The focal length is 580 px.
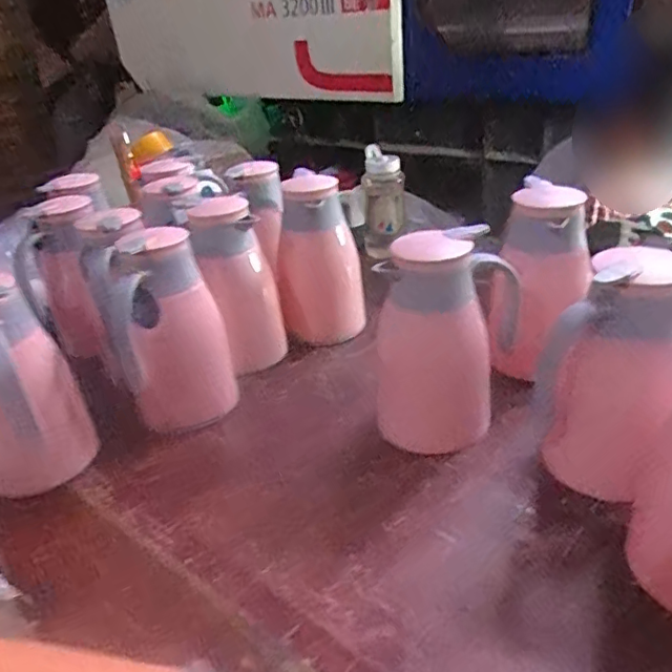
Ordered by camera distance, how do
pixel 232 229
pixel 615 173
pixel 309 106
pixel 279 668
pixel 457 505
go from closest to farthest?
pixel 279 668, pixel 457 505, pixel 232 229, pixel 615 173, pixel 309 106

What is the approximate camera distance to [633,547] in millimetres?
545

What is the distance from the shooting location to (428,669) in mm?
477

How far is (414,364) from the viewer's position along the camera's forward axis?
2.271 feet

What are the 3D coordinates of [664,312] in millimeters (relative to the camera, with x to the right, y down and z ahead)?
(304, -22, 542)

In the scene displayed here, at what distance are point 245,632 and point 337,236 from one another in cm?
58.8

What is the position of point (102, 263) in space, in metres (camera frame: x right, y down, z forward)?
(-0.328, -0.102, 0.820)

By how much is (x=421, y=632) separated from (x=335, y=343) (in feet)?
1.709

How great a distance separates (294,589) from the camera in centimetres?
55.3

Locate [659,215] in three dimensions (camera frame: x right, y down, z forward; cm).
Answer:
(76.4, -28.3, 137.8)

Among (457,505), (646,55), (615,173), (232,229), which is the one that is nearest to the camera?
(457,505)

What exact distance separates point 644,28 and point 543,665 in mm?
1376

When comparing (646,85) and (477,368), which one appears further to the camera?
(646,85)

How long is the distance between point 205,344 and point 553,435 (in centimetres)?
43.5

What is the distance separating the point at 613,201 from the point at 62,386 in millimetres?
1395

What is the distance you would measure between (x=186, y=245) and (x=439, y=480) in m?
0.418

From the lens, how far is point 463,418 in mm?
706

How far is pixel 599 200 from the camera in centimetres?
153.6

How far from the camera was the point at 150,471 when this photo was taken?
72.8 cm

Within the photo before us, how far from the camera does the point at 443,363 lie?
2.244 feet

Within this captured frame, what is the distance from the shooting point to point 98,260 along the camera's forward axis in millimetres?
832

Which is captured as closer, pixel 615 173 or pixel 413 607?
pixel 413 607

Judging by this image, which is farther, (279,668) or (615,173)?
(615,173)
